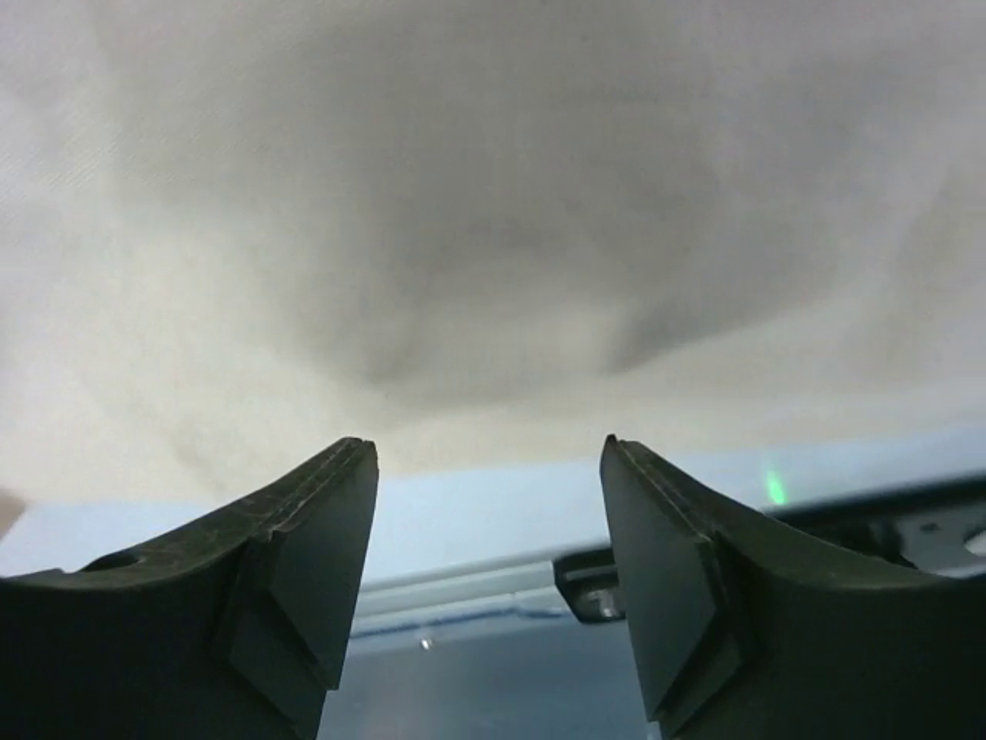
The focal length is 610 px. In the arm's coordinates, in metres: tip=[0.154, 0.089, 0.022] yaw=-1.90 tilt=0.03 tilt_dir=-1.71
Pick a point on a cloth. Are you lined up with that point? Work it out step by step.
Cloth: pixel (456, 232)
Where the gripper would land: (476, 387)
Error right in the picture ≈ -0.004 m
Error up in the picture ≈ 0.051 m
Picture right, in the arm's axes = (cos(yaw), sin(yaw)) = (cos(-1.90), sin(-1.90)) = (-0.323, -0.946)
Picture up, in the arm's axes = (-sin(yaw), cos(yaw)) = (0.946, -0.323)
Move = error right × picture right + error up × picture up = -0.004 × (-0.323, -0.946) + 0.051 × (0.946, -0.323) = (0.050, -0.013) m
New position = tip + move = (0.154, 0.089) + (0.050, -0.013) = (0.204, 0.076) m
Distance to move = √(0.050² + (-0.013)²) = 0.052 m
Lined up (within 0.02 m)? 0.052 ≥ 0.02, so no
